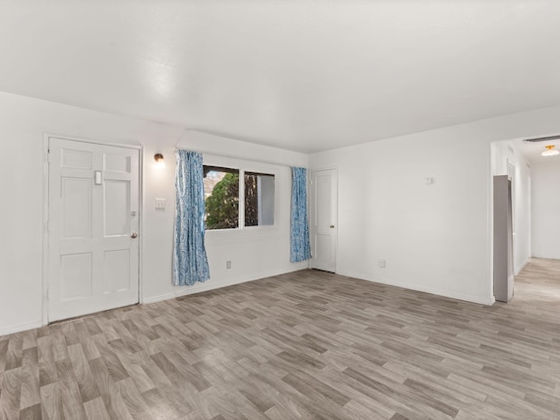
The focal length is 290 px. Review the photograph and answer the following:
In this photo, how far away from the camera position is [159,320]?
354 centimetres

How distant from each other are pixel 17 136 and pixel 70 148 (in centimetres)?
49

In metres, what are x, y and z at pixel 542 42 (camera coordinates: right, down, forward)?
(2.00, -1.28, 2.19)

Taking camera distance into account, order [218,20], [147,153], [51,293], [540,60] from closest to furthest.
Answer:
[218,20] < [540,60] < [51,293] < [147,153]

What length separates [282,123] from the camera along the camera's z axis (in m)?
4.25

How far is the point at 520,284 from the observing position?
5088 mm

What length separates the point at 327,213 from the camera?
20.6 feet

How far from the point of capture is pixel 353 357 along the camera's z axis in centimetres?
263

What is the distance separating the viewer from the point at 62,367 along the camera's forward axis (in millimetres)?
2495

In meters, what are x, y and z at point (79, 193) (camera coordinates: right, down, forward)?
(-2.53, -0.21, 3.63)

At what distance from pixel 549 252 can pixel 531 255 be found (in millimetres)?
368

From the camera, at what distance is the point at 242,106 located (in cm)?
355

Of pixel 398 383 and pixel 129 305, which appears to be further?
pixel 129 305

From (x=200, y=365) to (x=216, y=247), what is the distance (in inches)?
102

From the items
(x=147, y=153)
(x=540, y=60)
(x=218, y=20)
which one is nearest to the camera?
(x=218, y=20)

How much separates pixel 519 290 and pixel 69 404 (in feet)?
19.9

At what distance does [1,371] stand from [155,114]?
10.1 ft

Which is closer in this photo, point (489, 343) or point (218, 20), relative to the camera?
point (218, 20)

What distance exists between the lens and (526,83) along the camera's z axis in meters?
2.89

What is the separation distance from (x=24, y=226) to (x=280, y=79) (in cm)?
327

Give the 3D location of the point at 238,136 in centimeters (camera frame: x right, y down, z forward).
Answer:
(-71, -127, 496)

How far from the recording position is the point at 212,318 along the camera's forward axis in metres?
3.61

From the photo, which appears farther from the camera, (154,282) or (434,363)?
(154,282)
